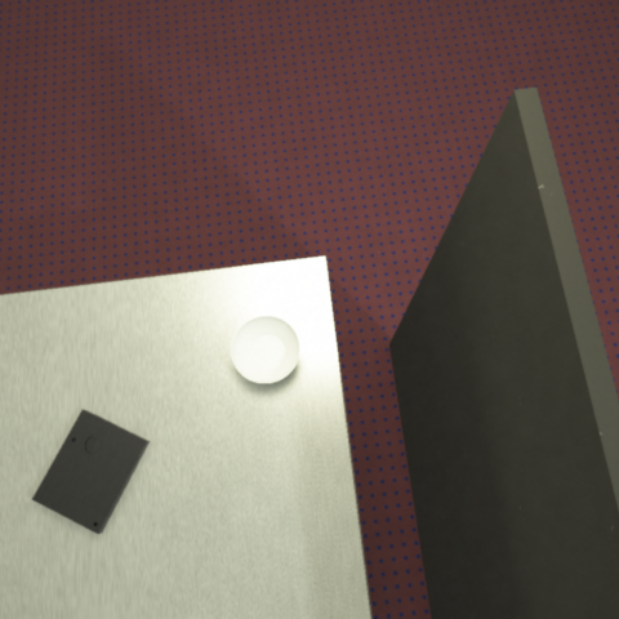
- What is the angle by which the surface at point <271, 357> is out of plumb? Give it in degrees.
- 90 degrees.
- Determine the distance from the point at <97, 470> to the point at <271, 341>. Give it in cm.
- 28 cm.
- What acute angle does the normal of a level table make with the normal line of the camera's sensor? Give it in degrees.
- 15 degrees.
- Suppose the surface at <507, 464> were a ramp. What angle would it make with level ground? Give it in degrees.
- 90 degrees.
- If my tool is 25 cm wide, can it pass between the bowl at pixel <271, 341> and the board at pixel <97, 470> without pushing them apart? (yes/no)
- No.
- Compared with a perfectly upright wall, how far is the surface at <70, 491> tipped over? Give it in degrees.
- 90 degrees.
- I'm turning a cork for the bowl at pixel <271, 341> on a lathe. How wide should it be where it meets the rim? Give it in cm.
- 9 cm.
